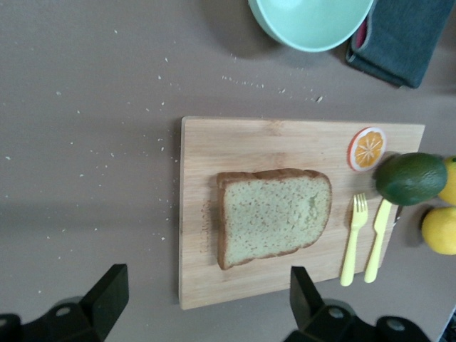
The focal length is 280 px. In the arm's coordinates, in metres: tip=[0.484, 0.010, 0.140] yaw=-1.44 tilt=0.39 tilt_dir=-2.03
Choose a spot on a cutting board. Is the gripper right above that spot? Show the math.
Cutting board: at (217, 145)
Where the gripper would land: (172, 185)
Gap right in the image ≈ 0.046 m
Gap up in the image ≈ 0.043 m
Image right, in the arm's axes = (cos(yaw), sin(yaw)) = (cos(-1.44), sin(-1.44)) = (0.130, -0.991)
Image up, in the arm's axes = (-sin(yaw), cos(yaw)) = (0.991, 0.130)
Move = gap right × image right + gap up × image up = 0.046 × (0.130, -0.991) + 0.043 × (0.991, 0.130) = (0.049, -0.040) m
Target = tip + move = (0.484, 0.010) + (0.049, -0.040) = (0.533, -0.030) m
Distance to move = √(0.049² + (-0.040)²) = 0.063 m
Lined up (within 0.02 m)? 0.063 ≥ 0.02, so no
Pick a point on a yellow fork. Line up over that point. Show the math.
Yellow fork: at (360, 202)
Where the gripper would land: (172, 185)
Gap right in the image ≈ 0.243 m
Gap up in the image ≈ -0.052 m
Image right, in the arm's axes = (cos(yaw), sin(yaw)) = (cos(-1.44), sin(-1.44)) = (0.130, -0.991)
Image up, in the arm's axes = (-sin(yaw), cos(yaw)) = (0.991, 0.130)
Move = gap right × image right + gap up × image up = 0.243 × (0.130, -0.991) + (-0.052) × (0.991, 0.130) = (-0.020, -0.248) m
Target = tip + move = (0.484, 0.010) + (-0.020, -0.248) = (0.464, -0.238) m
Distance to move = √((-0.020)² + (-0.248)²) = 0.249 m
Lined up before moving (within 0.02 m)? 0.249 ≥ 0.02, so no
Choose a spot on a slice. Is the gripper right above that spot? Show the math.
Slice: at (274, 210)
Where the gripper would land: (172, 185)
Gap right in the image ≈ 0.108 m
Gap up in the image ≈ -0.033 m
Image right, in the arm's axes = (cos(yaw), sin(yaw)) = (cos(-1.44), sin(-1.44)) = (0.130, -0.991)
Image up, in the arm's axes = (-sin(yaw), cos(yaw)) = (0.991, 0.130)
Move = gap right × image right + gap up × image up = 0.108 × (0.130, -0.991) + (-0.033) × (0.991, 0.130) = (-0.019, -0.111) m
Target = tip + move = (0.484, 0.010) + (-0.019, -0.111) = (0.465, -0.101) m
Distance to move = √((-0.019)² + (-0.111)²) = 0.113 m
Lined up (within 0.02 m)? 0.113 ≥ 0.02, so no
